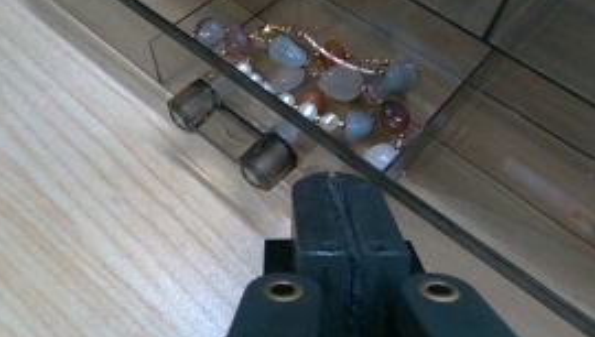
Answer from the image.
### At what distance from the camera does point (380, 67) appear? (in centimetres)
Depth: 15.5 centimetres.

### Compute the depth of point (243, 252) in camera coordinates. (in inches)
Around 4.8 inches.

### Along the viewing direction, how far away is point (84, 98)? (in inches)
Looks like 5.7 inches.

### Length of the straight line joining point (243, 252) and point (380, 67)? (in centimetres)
Around 7.4 centimetres.

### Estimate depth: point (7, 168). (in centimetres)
13.1 centimetres from the camera.

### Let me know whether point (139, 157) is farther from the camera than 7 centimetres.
yep

